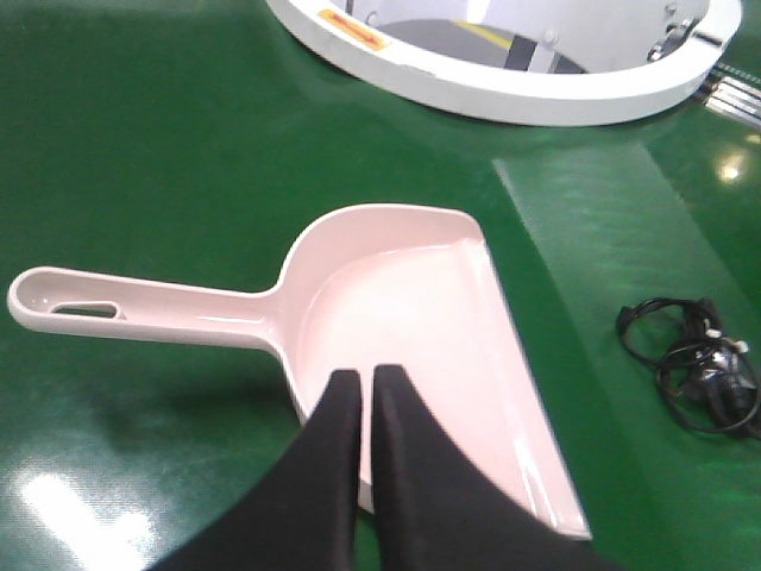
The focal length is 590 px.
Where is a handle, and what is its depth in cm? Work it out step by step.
Position in the image: (54, 300)
Edge pixels: (141, 339), (148, 281)
Size in pixels = sqrt((148 - 141)**2 + (339 - 281)**2) = 58 px
Actual size ~ 2.9 cm
Depth = focal length * actual size / size in pixels = 590 * 2.9 / 58 = 29.5 cm
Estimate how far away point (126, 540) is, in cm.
29.5
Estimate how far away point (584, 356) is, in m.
0.402
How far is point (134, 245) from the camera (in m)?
0.418
